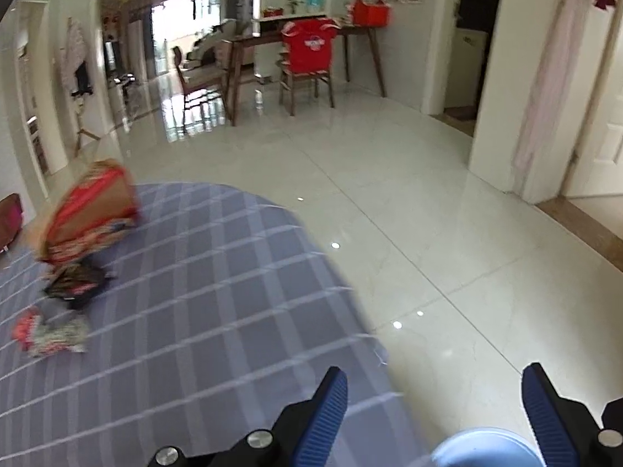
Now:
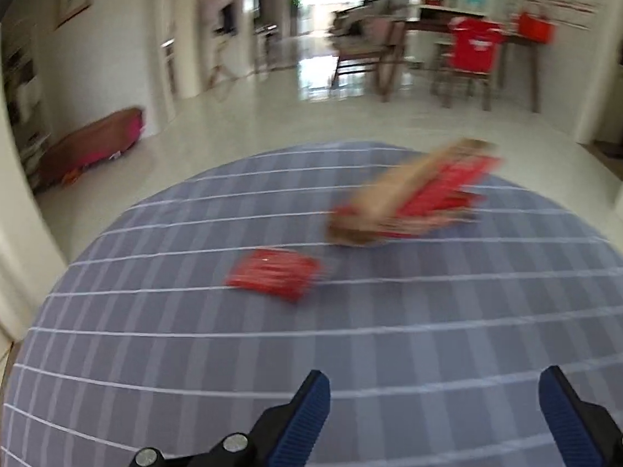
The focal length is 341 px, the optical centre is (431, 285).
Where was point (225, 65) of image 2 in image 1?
[87, 128]
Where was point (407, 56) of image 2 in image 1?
[255, 73]
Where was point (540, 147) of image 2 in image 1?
[388, 129]
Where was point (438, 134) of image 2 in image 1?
[284, 144]
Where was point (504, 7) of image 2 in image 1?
[342, 1]
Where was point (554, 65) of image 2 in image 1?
[394, 46]
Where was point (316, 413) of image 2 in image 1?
on the gripper
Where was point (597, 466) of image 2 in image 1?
on the gripper
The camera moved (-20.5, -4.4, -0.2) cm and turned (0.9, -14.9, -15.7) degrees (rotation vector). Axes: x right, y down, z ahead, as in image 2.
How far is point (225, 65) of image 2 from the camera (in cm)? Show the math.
Same point in image 1: (87, 128)
Lens distortion: too large to triangulate
Depth ≈ 287.3 cm
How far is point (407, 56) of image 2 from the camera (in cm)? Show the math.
Same point in image 1: (255, 73)
Lens distortion: too large to triangulate
Depth ≈ 362.1 cm
